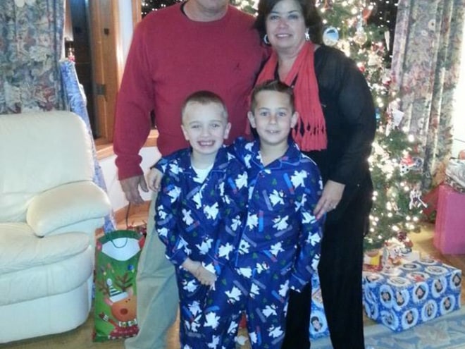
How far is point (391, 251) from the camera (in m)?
2.842
